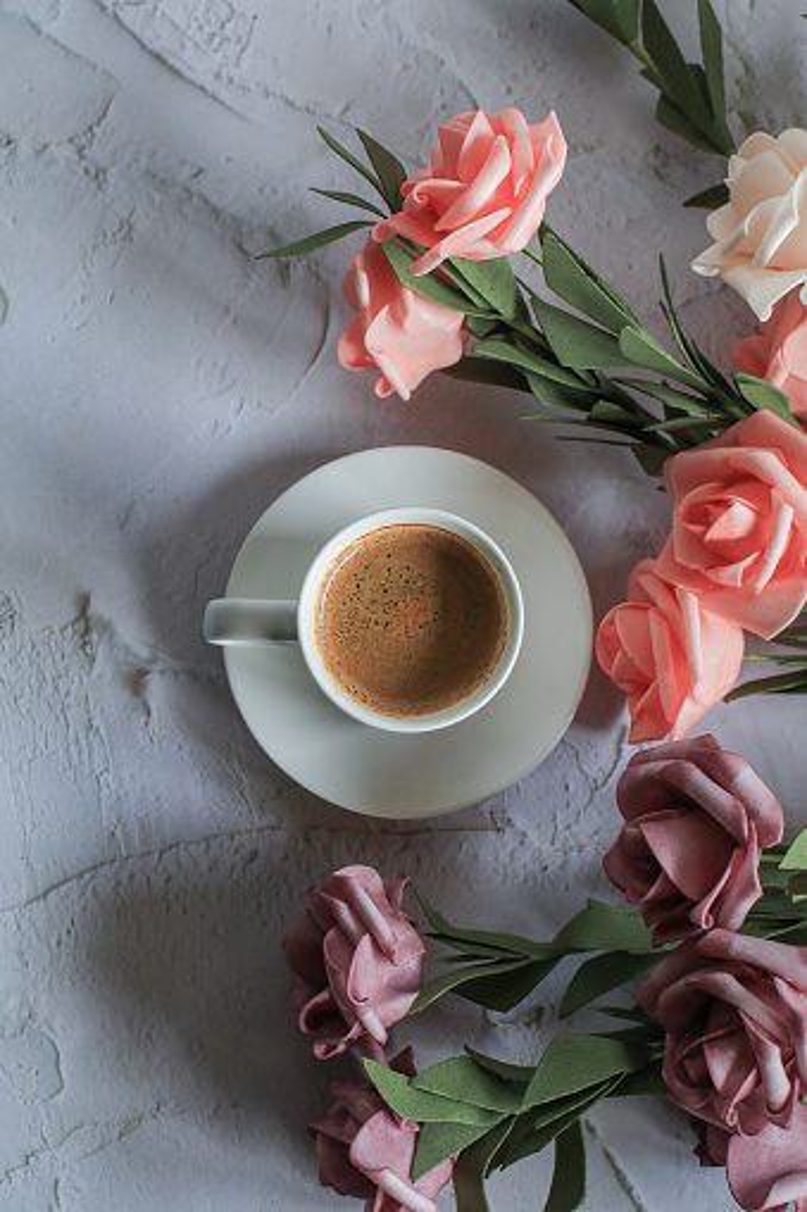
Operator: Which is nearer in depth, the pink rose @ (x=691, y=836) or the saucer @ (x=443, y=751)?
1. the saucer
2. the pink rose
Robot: 2
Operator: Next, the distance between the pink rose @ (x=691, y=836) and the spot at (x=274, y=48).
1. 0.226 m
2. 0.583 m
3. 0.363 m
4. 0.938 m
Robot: 3
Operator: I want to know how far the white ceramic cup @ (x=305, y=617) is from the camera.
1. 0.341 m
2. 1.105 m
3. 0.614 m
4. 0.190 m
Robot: 3
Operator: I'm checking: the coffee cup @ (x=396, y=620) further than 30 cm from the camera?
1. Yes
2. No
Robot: 1
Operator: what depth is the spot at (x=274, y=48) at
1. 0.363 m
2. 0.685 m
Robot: 2
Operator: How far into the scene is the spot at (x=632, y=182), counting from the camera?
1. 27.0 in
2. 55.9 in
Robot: 1
